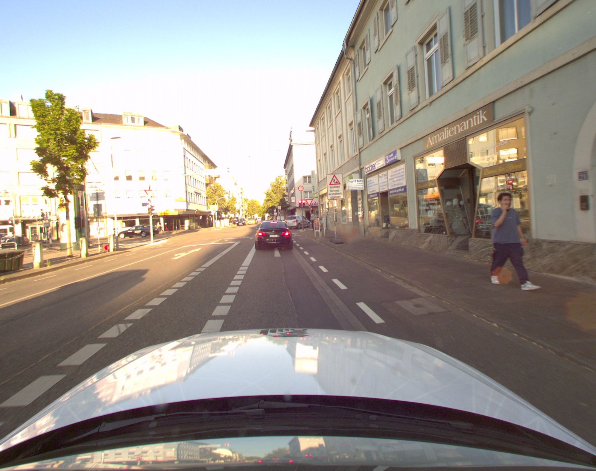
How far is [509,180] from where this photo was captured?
22.5ft

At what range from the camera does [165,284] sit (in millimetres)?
6959

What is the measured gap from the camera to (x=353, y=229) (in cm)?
1919

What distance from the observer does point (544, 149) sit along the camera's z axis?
19.2 ft

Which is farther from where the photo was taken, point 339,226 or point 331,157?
point 331,157

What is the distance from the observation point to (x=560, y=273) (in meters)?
5.75

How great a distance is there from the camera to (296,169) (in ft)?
193

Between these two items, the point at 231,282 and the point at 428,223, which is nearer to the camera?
the point at 231,282

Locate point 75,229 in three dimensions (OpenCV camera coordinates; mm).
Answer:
(-14713, -358, 18364)

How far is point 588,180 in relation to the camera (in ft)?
17.1

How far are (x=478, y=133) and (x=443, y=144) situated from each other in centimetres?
144

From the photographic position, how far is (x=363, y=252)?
1077 cm

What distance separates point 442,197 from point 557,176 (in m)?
5.30

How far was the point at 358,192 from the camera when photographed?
57.6 ft

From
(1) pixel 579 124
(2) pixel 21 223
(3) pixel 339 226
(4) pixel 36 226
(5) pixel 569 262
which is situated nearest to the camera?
(1) pixel 579 124

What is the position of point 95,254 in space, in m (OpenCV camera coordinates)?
(-11.26, 1.05, 15.60)

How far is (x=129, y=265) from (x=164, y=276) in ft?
13.5

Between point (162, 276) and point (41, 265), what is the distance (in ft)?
24.3

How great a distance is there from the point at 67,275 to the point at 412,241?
12495 mm

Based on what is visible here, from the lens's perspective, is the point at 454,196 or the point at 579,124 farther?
the point at 454,196

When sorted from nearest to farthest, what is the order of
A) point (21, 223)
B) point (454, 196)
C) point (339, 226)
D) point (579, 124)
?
point (579, 124)
point (454, 196)
point (339, 226)
point (21, 223)

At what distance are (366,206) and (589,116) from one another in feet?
37.0

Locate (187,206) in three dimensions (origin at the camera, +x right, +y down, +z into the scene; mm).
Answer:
(-19153, -5084, 49107)
